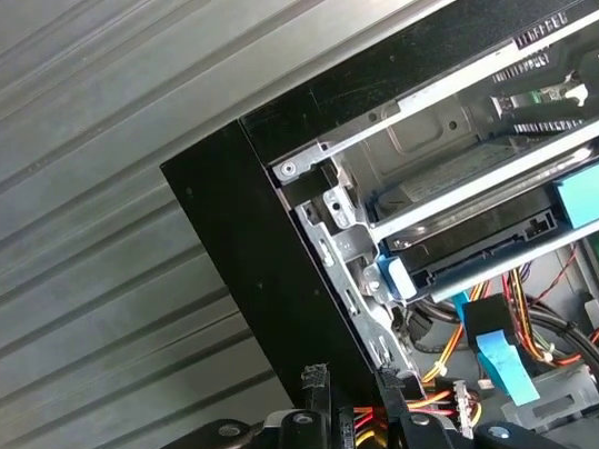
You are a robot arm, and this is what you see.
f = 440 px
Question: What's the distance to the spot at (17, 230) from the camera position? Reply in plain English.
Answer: The depth is 37.9 centimeters.

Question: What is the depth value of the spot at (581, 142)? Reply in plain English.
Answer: It's 17.4 centimeters away.

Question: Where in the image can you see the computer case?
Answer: (258, 279)

